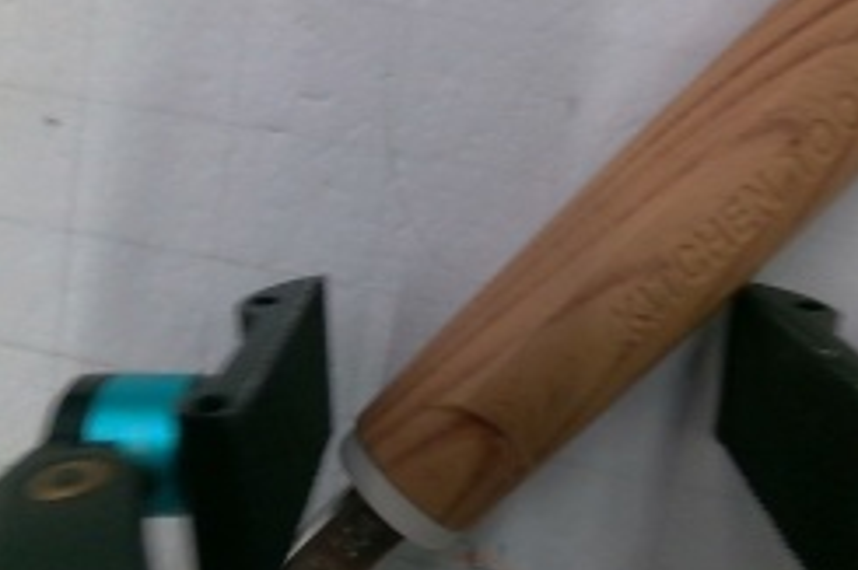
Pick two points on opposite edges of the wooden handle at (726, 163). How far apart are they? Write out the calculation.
Actual span ≈ 2.0 cm
Edge pixels: (670, 105), (794, 233)
Span in pixels = sqrt((794 - 670)^2 + (233 - 105)^2) = 178 px
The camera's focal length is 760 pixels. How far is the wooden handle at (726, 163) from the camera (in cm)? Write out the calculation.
Distance = focal length * actual span / span in pixels = 760 * 2.0 / 178 = 8.5 cm
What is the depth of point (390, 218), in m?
0.104
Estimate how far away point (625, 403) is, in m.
0.101
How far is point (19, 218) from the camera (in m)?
0.112
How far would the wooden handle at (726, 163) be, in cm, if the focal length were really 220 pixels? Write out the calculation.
Distance = focal length * actual span / span in pixels = 220 * 2.0 / 178 = 2.5 cm
